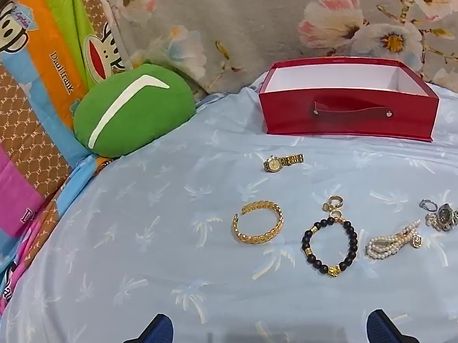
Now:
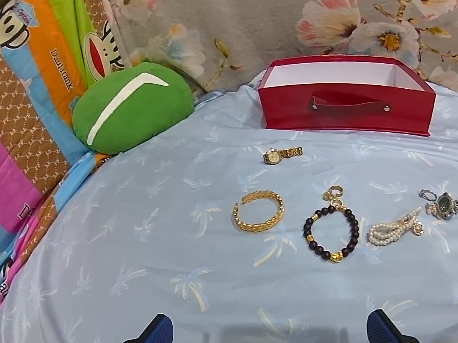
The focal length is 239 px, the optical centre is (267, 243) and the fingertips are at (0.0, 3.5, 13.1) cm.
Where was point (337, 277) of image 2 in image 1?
[334, 292]
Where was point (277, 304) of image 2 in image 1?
[274, 317]
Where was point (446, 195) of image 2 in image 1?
[447, 206]
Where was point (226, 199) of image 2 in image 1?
[226, 208]
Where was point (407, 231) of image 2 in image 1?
[406, 244]
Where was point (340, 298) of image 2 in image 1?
[337, 312]
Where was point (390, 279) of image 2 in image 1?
[386, 294]
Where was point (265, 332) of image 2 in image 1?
out of view
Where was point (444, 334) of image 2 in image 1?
out of view
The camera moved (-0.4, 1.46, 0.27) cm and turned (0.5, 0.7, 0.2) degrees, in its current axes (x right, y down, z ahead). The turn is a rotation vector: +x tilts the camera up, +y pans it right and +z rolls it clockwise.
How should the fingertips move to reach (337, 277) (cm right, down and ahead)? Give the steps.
In image 1: (334, 292)
Lens distortion: small
With the camera's turn undone = (334, 292) rotated by (-0.5, -0.7, -0.2) degrees = (331, 294)
Shift in y = 294 - 277 = 17 px
Pixels from centre = 294 - 243 = 51 px
Depth = (focal length × move down - pixels from centre × move ahead) / shift = (239 × 1.46 - 51 × 0.27) / 17 = (348.94 - 13.77) / 17 = 335.17 / 17 = 19.7 cm
Right of the camera ≈ 6.0 cm
Down from the camera ≈ 2.9 cm
Offset = (right, down, depth) - fingertips = (6.0, 2.9, 19.7) - (0.0, 3.5, 13.1) = (6.0, -0.6, 6.6) cm
Would the fingertips close on that exact spot? no
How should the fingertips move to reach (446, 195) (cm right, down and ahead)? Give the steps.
In image 1: (447, 206)
Lens distortion: too large to triangulate
Estimated depth ≈ 21.9 cm
Right of the camera ≈ 21.1 cm
Down from the camera ≈ -5.7 cm
Offset = (right, down, depth) - fingertips = (21.1, -5.7, 21.9) - (0.0, 3.5, 13.1) = (21.1, -9.2, 8.8) cm
Would the fingertips close on that exact spot? no
